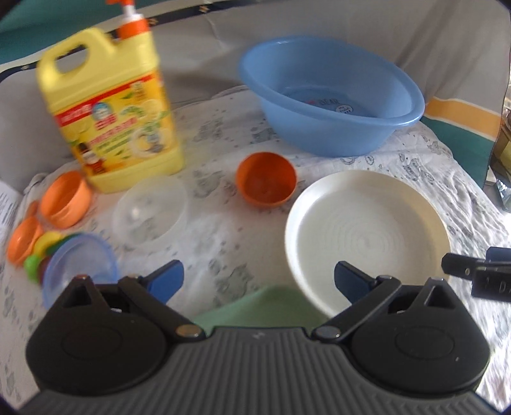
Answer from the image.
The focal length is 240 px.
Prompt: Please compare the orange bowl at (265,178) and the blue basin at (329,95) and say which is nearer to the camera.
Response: The orange bowl

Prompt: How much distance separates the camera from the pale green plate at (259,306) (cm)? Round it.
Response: 20 centimeters

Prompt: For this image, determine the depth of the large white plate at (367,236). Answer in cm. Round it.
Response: 24 centimeters

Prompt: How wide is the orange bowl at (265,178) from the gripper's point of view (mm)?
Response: 67 millimeters

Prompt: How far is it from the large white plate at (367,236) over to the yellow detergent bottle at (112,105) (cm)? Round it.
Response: 32 centimeters

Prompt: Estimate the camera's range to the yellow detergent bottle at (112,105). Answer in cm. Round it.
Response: 21 centimeters

